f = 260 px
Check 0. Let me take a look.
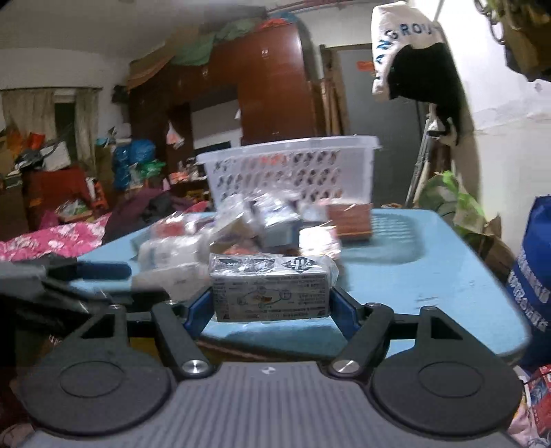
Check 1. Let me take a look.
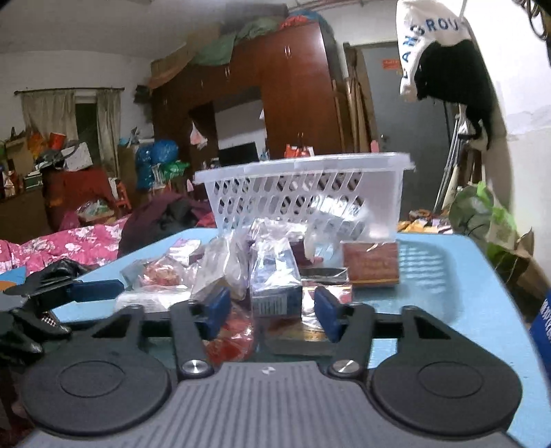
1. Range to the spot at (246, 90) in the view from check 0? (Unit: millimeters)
2425mm
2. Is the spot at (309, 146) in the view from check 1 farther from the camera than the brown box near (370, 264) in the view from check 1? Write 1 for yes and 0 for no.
1
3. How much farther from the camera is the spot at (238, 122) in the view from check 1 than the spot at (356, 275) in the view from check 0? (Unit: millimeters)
2984mm
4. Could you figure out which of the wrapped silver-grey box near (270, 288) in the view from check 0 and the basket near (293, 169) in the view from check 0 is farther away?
the basket
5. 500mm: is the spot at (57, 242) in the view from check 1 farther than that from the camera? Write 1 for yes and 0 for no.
1
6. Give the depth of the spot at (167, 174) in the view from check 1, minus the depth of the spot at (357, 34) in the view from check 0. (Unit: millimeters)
772mm
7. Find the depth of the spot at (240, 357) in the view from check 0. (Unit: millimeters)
146mm
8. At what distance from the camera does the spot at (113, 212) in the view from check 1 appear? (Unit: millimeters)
2619mm
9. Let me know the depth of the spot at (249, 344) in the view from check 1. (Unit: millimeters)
147mm
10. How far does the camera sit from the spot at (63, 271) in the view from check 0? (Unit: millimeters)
173mm
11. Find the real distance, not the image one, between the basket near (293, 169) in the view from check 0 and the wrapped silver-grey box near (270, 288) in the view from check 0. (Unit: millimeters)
240mm
